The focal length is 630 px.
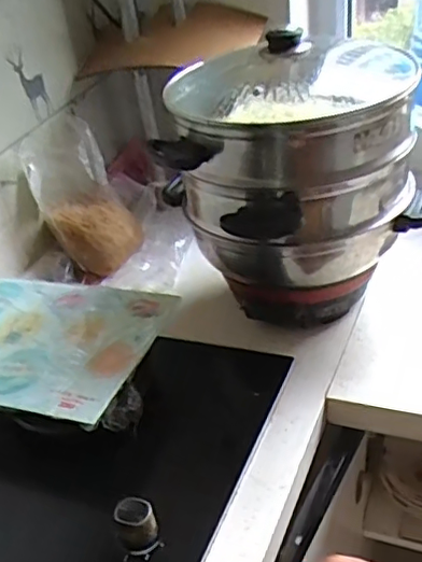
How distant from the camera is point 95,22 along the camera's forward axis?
48.21 inches

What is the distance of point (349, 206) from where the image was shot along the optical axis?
2.581ft

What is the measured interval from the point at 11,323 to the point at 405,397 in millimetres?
578

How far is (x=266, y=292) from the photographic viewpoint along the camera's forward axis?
89.2 centimetres

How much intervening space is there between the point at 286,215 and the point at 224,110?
0.140 meters

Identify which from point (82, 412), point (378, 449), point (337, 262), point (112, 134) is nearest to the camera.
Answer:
point (82, 412)

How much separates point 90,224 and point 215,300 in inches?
9.91

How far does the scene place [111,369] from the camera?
0.765 metres

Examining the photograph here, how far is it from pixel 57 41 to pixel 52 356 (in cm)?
64.9

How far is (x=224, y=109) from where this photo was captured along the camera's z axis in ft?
2.475

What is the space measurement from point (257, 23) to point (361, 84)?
399 millimetres

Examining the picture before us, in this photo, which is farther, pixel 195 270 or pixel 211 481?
pixel 195 270

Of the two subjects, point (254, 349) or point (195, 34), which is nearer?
point (254, 349)

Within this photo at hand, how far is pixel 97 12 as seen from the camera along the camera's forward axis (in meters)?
1.204

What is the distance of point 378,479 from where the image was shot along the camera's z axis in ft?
3.351

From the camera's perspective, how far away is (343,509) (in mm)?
1025

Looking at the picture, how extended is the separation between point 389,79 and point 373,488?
0.625m

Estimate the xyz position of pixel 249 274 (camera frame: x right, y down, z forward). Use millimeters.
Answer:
(52, -7, 871)

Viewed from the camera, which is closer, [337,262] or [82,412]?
[82,412]

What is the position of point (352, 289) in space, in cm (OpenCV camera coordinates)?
(19.7, 1.4, 89.3)

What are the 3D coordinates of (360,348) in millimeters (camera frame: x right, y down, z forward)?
(213, 98, 900)

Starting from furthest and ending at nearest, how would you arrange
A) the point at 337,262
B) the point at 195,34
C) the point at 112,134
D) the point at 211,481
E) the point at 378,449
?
the point at 112,134, the point at 195,34, the point at 378,449, the point at 211,481, the point at 337,262

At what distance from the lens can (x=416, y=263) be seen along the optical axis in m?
1.021
